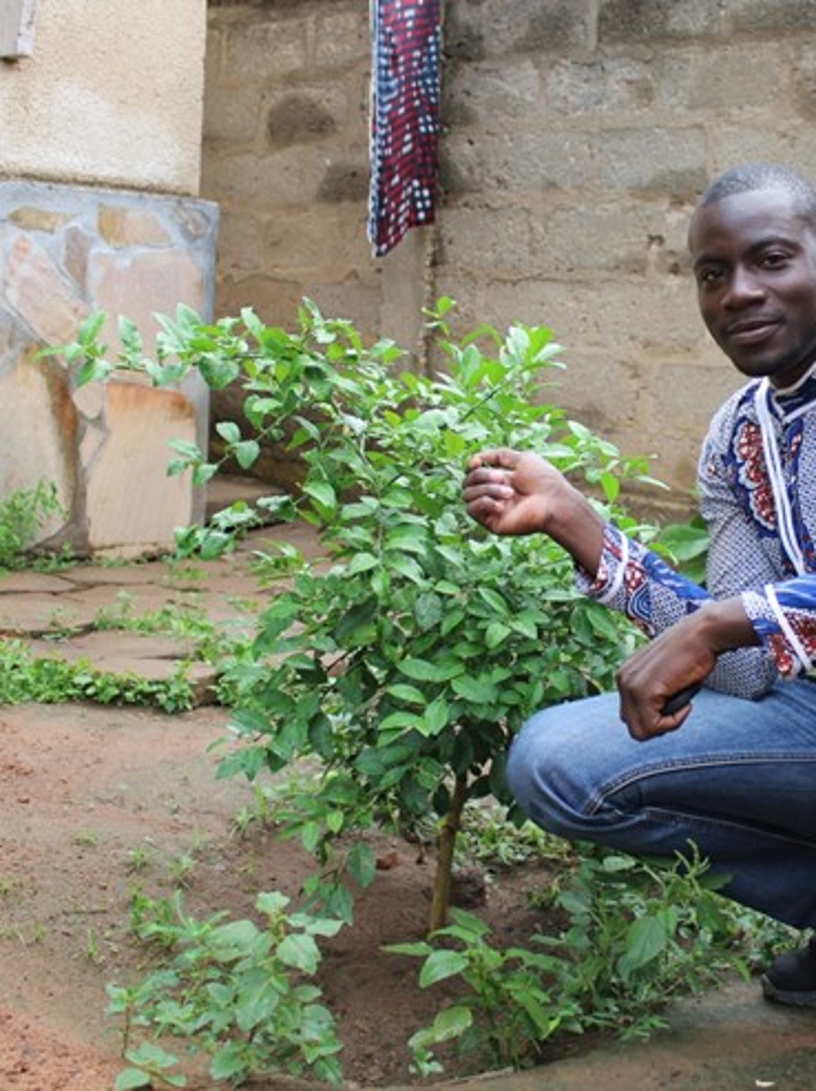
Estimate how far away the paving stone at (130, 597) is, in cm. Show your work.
Endpoints: (64, 596), (177, 596)
True size ≈ 33.9 cm
Apparent size = 177 − 64 = 113 px
Focal length ≈ 1610 px
Depth = focal length × true size / apparent size = 1610 × 33.9 / 113 = 483.0 cm
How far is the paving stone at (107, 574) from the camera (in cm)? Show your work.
Endpoints: (60, 573), (168, 569)
True size ≈ 35.1 cm
Apparent size = √((168 − 60)² + (573 − 569)²) = 108 px
Depth = focal length × true size / apparent size = 1610 × 35.1 / 108 = 523.2 cm
